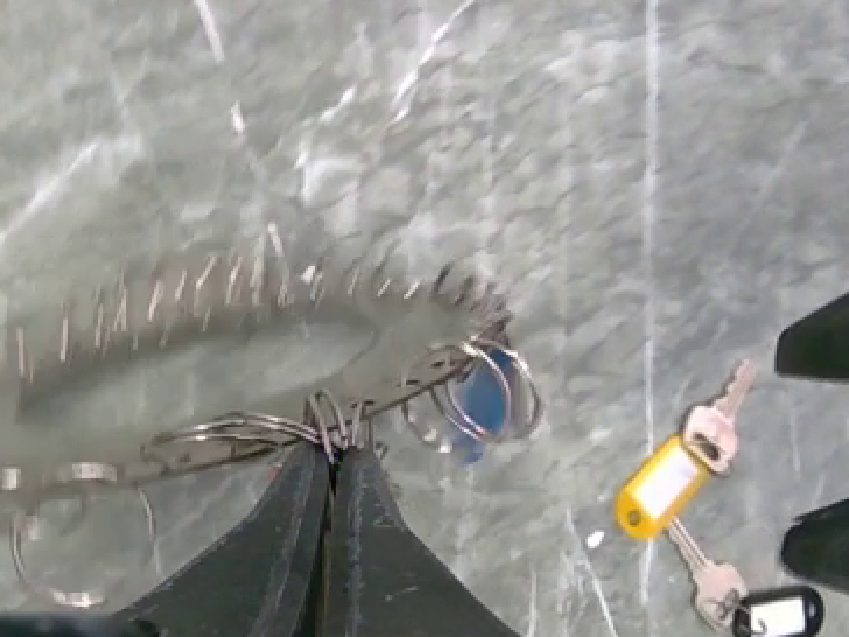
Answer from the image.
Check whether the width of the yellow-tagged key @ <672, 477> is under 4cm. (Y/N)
Y

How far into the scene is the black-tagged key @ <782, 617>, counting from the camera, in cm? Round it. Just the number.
36

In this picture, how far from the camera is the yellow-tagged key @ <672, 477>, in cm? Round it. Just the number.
35

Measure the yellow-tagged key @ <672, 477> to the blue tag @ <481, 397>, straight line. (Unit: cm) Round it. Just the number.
9

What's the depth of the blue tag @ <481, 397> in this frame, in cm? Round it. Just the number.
32

